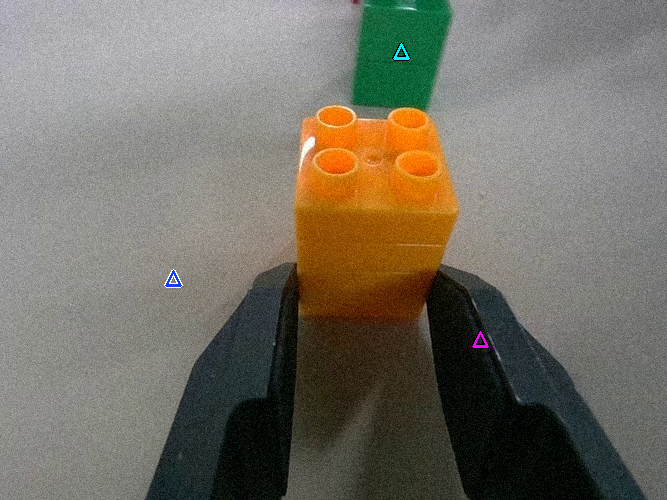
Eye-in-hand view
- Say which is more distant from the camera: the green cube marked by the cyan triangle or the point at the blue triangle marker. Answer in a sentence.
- Of the green cube marked by the cyan triangle and the point at the blue triangle marker, the one sitting further away is the green cube marked by the cyan triangle.
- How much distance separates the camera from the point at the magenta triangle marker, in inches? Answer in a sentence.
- The point at the magenta triangle marker has a depth from the camera of 2.7 inches.
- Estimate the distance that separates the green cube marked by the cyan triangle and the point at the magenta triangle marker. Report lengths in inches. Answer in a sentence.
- The real-world distance between the green cube marked by the cyan triangle and the point at the magenta triangle marker is approximately 4.8 inches.
